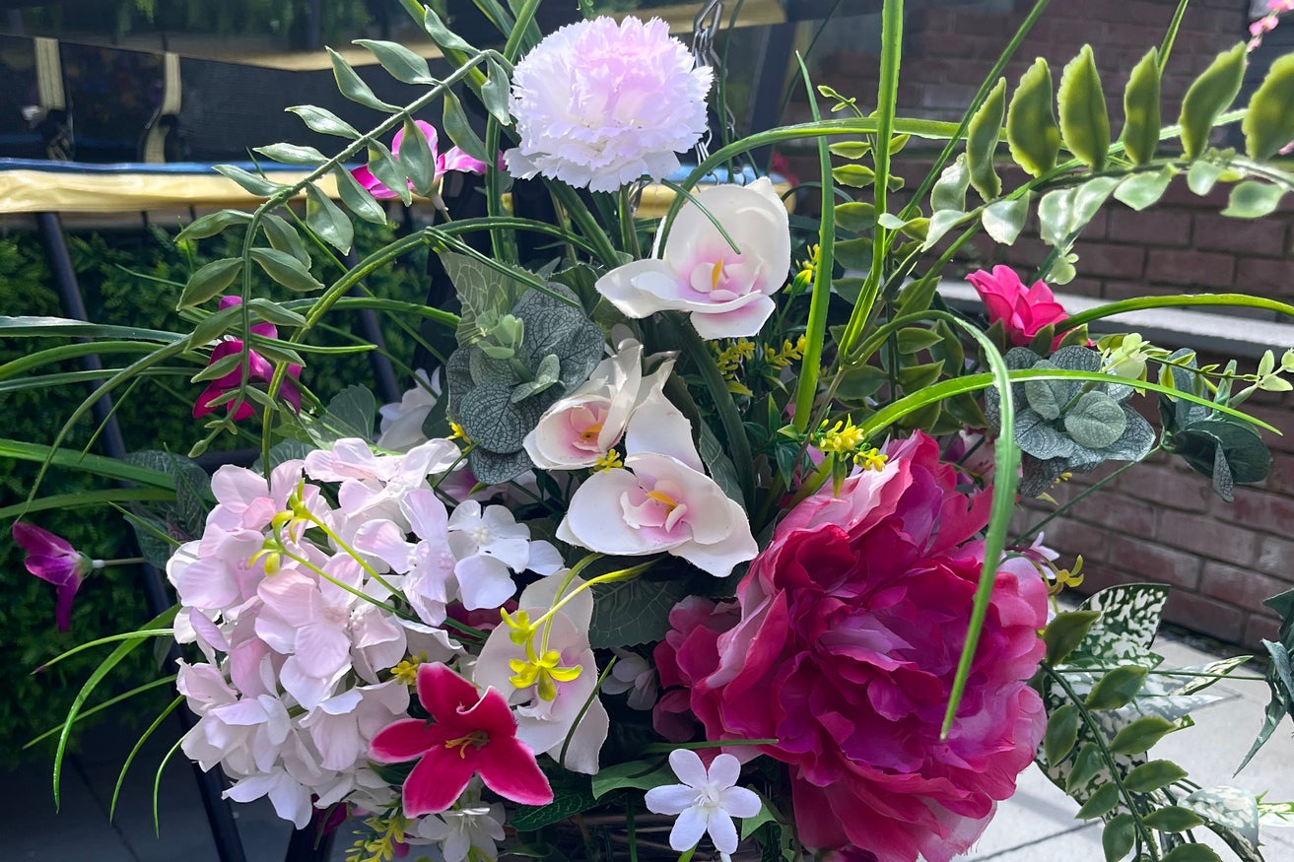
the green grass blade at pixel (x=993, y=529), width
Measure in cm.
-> 0.7 centimetres.
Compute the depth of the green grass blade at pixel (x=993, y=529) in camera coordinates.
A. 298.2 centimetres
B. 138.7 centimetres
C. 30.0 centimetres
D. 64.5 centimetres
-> D. 64.5 centimetres
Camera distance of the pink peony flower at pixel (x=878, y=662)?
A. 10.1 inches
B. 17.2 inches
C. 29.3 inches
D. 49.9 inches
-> C. 29.3 inches
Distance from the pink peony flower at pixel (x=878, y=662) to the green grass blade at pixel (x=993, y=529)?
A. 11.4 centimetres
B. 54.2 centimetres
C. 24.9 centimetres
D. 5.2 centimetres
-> A. 11.4 centimetres
